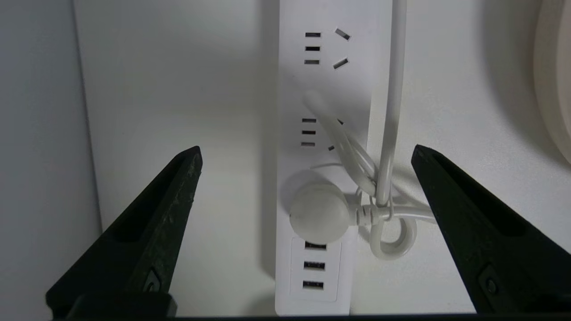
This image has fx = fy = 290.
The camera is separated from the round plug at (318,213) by 15.5 cm.
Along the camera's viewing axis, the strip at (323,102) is 14.7 cm out.
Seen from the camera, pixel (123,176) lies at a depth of 21.5 cm.
